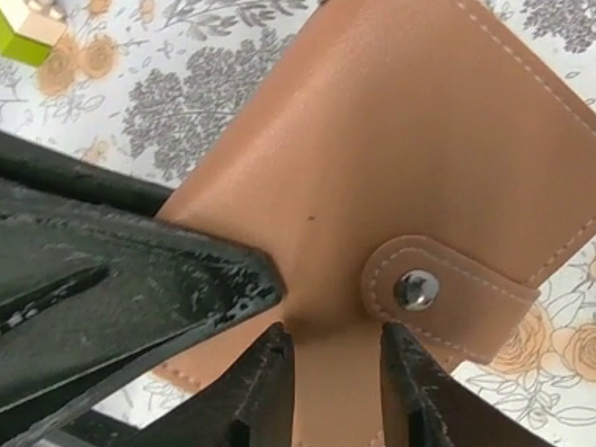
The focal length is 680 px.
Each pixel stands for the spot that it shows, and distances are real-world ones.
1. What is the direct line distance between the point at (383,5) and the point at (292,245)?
5.1 cm
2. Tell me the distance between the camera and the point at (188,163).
42.7 cm
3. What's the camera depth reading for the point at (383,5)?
12.7 cm
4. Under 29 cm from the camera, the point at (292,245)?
yes
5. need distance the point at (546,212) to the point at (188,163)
31.0 cm
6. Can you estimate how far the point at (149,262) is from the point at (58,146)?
38.3 cm
